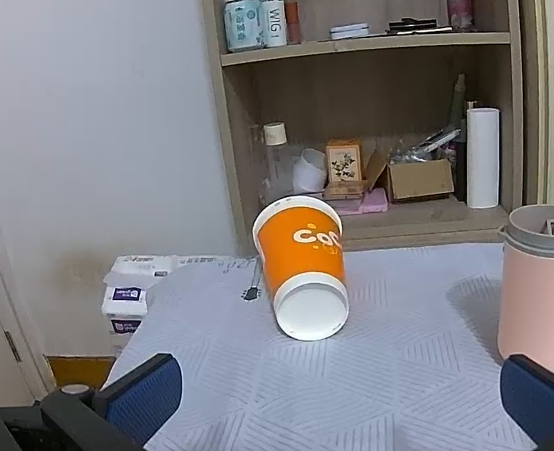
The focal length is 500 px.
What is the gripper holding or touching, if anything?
Nothing
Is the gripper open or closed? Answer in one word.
Open
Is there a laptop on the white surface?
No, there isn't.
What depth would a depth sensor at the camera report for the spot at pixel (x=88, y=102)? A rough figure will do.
1.18 meters
